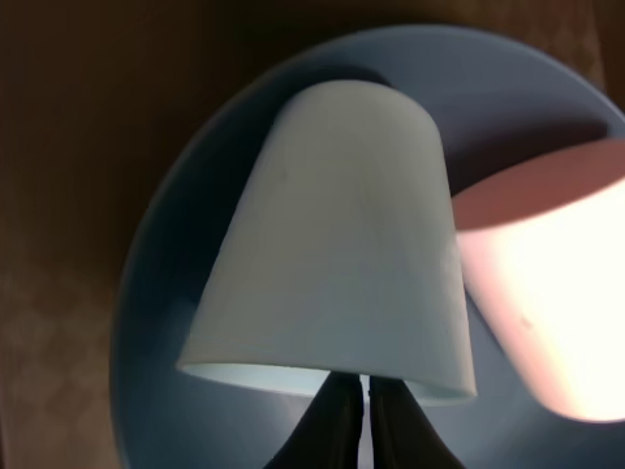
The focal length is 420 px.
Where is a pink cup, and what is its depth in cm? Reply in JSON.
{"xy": [563, 227], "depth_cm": 11.9}
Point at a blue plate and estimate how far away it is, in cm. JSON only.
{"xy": [514, 108], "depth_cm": 16.3}
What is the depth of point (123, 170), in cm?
15.2
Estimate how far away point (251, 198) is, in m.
0.108
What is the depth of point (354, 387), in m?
0.081
